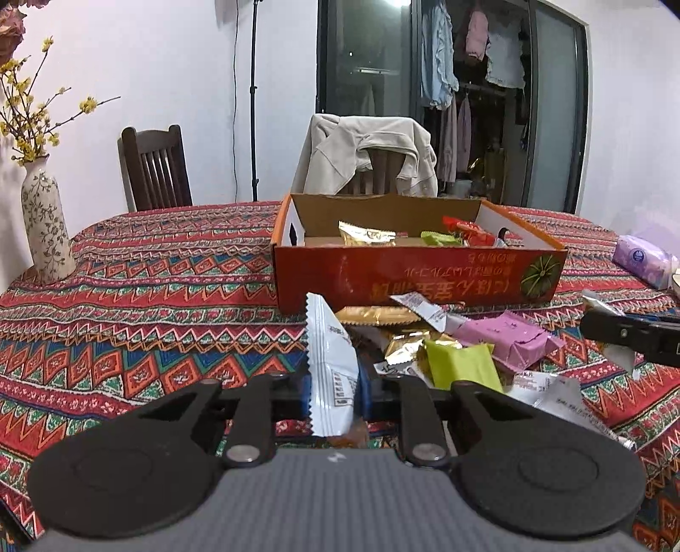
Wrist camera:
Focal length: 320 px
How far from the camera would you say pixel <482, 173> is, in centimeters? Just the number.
362.7
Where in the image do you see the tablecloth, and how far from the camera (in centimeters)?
<149, 297>, 32.5 centimetres
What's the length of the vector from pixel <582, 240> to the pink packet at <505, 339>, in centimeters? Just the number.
58.1
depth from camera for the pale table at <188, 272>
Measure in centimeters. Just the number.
no pale table visible
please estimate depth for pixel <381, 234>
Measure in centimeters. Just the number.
33.6
